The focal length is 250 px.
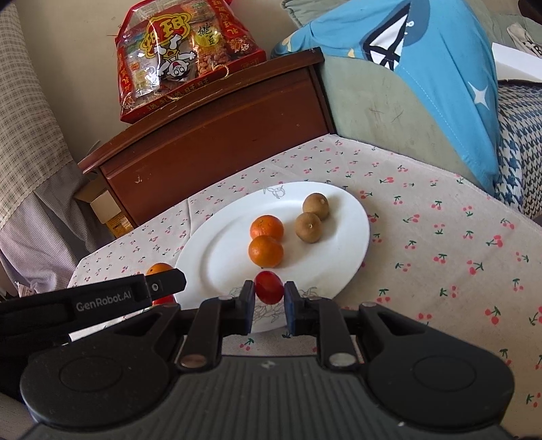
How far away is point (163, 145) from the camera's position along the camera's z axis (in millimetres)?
402

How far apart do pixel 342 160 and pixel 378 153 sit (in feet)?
0.177

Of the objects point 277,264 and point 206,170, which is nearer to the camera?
point 277,264

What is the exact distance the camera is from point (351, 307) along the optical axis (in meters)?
0.170

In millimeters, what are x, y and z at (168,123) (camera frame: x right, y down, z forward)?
(-169, -179, 383)

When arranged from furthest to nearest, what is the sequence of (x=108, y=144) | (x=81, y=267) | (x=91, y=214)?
(x=91, y=214) > (x=81, y=267) > (x=108, y=144)

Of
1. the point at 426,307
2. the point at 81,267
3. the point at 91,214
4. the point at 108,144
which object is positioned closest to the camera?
the point at 426,307

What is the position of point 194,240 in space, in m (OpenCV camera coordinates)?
(-0.088, 0.015, 0.295)

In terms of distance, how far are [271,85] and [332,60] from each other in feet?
0.376

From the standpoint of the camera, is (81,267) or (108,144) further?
(81,267)

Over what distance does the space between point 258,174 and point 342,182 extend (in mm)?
154

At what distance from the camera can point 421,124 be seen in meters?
0.225

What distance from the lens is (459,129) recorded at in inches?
6.94

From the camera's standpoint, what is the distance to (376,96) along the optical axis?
11.01 inches

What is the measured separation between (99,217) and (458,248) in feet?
2.341

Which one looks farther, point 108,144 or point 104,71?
point 104,71

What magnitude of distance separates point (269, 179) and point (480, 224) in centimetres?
28.8

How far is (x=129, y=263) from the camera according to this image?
0.342 meters

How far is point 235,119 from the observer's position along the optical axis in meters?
0.408

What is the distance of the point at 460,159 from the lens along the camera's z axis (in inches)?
7.67

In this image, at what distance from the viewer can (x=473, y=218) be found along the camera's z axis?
174 mm

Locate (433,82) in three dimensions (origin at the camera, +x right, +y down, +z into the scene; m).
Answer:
(0.159, -0.140, 0.173)

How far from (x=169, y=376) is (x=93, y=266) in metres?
0.448
